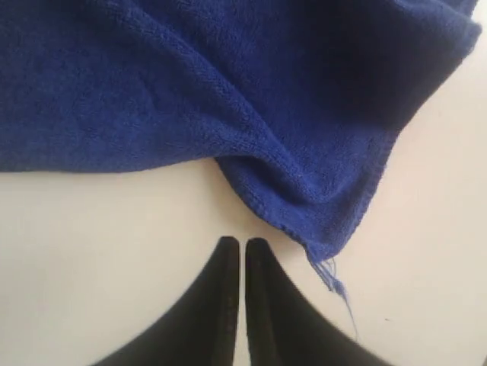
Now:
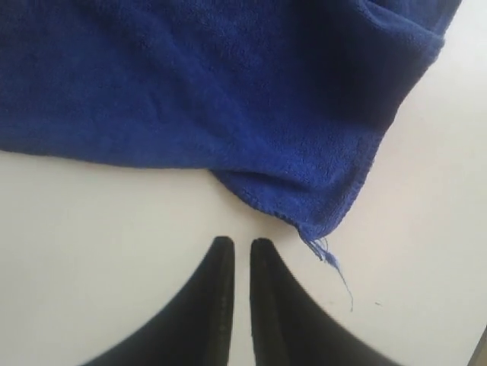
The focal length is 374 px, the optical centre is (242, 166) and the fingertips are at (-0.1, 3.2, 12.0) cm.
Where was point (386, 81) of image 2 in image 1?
[407, 78]
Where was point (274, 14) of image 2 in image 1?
out of view
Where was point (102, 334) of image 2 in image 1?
out of view
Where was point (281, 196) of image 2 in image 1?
[287, 206]
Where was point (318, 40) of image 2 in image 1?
[325, 26]
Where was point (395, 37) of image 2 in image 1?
[423, 22]
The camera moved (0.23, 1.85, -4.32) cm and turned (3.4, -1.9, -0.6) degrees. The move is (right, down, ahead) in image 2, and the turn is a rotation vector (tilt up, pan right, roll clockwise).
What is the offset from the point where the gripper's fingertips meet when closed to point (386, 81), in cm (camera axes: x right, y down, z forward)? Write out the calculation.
Match in image 1: (407, 78)
Lens distortion: small
Corrected for the turn = (407, 78) rotated by (-3.4, 1.9, 0.6) degrees = (421, 102)
Shift in x = 421 - 386 = 35 px
Pixels from centre = 421 - 242 = 179 px
Depth = (focal length * move right - pixels from centre * move ahead) / shift = (374 * 0.23 - 179 * (-4.32)) / 35 = (86.02 - (-773.28)) / 35 = 859.3 / 35 = 24.6 cm
Right of the camera ~ 9.3 cm
Down from the camera ~ -5.5 cm
From the fingertips = (right, down, depth) - fingertips = (9.3, -5.5, 24.6) - (-0.1, 3.2, 12.0) = (9.4, -8.7, 12.6) cm
Would closing now pinch that exact spot? no
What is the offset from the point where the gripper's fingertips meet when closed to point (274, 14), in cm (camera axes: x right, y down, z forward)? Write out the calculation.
Match in image 1: out of view, so can't triangulate
Depth ~ 23.4 cm
Right of the camera = (x - centre x) * depth / focal length = (274 - 242) * 23.4 / 374 = 2.0 cm
Down from the camera = (y - centre y) * depth / focal length = (14 - 166) * 23.4 / 374 = -9.5 cm
From the fingertips = (right, down, depth) - fingertips = (2.0, -9.5, 23.4) - (-0.1, 3.2, 12.0) = (2.1, -12.7, 11.4) cm
Would closing now pinch that exact spot? no
